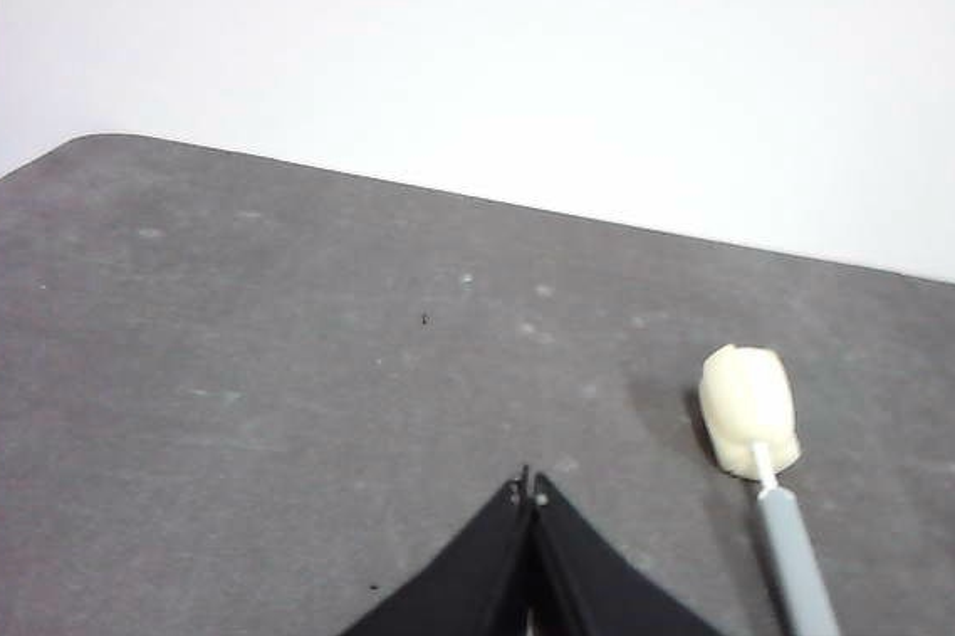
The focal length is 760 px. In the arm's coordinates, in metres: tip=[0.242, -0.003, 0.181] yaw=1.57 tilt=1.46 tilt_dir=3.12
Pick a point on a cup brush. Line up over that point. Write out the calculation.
Cup brush: pixel (754, 447)
Spot straight below the gripper: below the image
Gap right in the image ≈ 0.166 m
Gap up in the image ≈ 0.265 m
Image right, in the arm's axes = (cos(yaw), sin(yaw)) = (cos(1.57), sin(1.57)) = (0.001, 1.000)
Image up, in the arm's axes = (-sin(yaw), cos(yaw)) = (-1.000, 0.001)
Move = gap right × image right + gap up × image up = 0.166 × (0.001, 1.000) + 0.265 × (-1.000, 0.001) = (-0.265, 0.166) m
New position = tip + move = (0.242, -0.003) + (-0.265, 0.166) = (-0.023, 0.163) m
Length of the move = √((-0.265)² + 0.166²) = 0.313 m
Lined up to begin with (within 0.02 m)? 0.313 ≥ 0.02, so no
